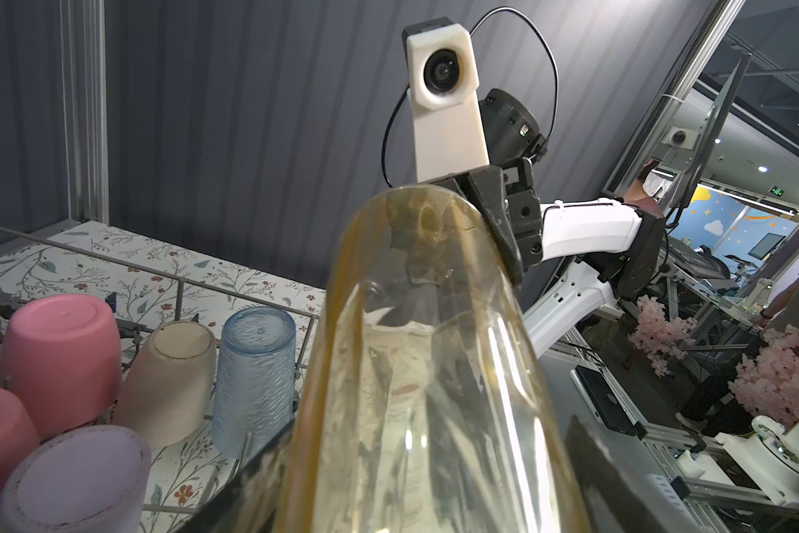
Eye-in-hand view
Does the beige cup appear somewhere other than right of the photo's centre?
Yes.
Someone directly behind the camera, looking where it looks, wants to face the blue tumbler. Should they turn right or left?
Left.
